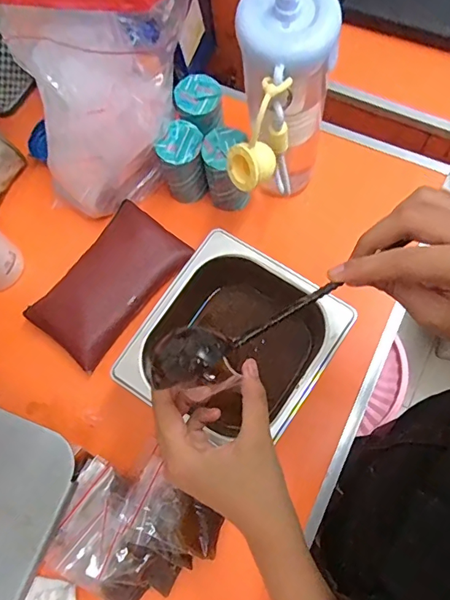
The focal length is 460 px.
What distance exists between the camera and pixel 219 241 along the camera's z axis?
45.2 centimetres

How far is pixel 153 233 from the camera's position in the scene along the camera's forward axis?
551 mm

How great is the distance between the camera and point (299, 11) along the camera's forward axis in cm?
38.5

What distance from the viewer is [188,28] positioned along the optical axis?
599 millimetres

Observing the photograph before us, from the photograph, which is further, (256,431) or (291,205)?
(291,205)

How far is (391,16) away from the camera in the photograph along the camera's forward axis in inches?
24.60

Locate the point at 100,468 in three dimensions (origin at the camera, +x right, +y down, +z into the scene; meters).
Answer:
(-0.122, 0.169, 0.446)

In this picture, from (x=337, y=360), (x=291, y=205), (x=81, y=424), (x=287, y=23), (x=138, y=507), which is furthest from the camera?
(x=337, y=360)

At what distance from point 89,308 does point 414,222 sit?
0.377 meters

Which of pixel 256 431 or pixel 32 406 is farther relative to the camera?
pixel 32 406

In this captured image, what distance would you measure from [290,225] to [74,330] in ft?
0.917

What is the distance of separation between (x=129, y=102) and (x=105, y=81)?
0.087 feet

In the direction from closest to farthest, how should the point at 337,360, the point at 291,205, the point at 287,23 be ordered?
the point at 287,23 < the point at 291,205 < the point at 337,360

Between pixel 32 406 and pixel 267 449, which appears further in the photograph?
pixel 32 406

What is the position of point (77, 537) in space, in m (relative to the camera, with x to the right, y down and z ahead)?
(-0.136, 0.221, 0.410)

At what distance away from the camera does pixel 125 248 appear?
54.5cm

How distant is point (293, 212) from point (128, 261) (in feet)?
0.668

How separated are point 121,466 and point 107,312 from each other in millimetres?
171

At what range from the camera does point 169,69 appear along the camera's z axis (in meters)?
0.519

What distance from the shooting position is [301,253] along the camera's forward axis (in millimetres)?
582

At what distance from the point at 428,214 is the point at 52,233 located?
47.5 centimetres

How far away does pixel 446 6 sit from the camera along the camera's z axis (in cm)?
61.6

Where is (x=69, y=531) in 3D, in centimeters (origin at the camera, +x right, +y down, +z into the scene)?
(-14.2, 21.4, 40.8)
